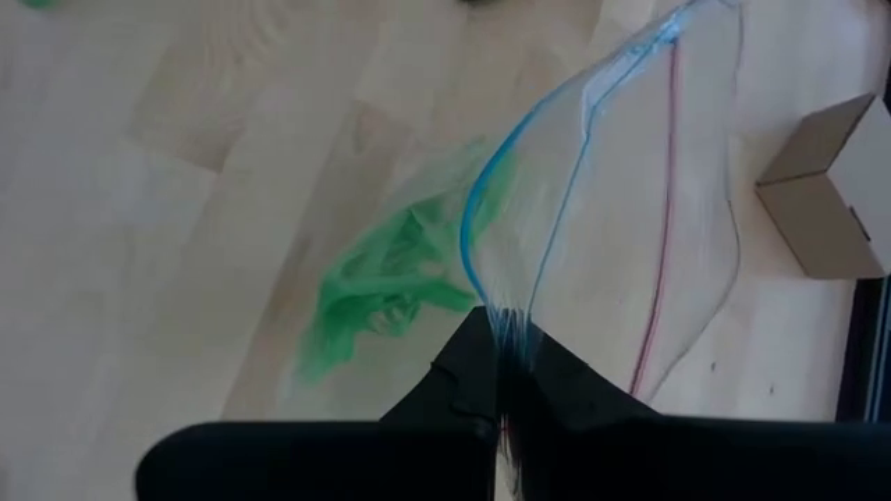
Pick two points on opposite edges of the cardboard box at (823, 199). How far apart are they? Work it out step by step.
True size ~ 14.0 cm
Endpoints: (823, 110), (823, 277)
Size in the image = 277 - 110 = 167 px
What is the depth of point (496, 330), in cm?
9.0
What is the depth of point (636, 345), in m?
0.308
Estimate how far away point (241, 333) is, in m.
0.214
